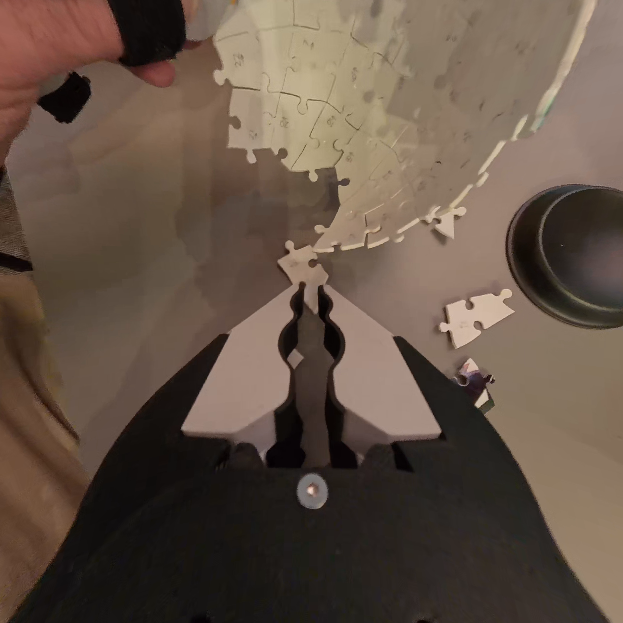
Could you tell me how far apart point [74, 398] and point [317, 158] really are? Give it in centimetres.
20.4

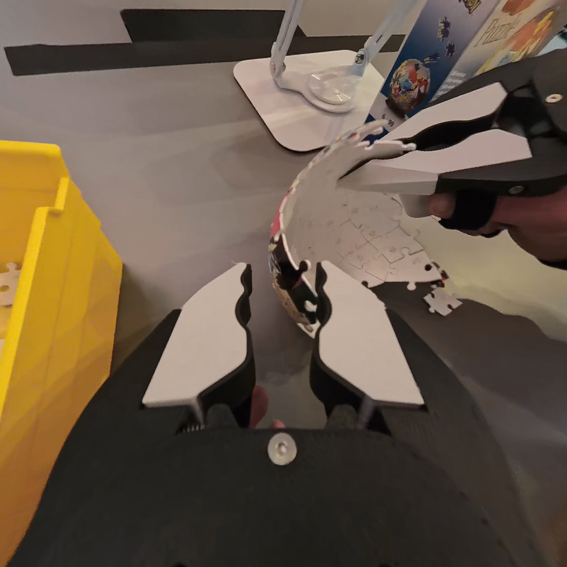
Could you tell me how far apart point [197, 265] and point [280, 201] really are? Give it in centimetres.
11.0

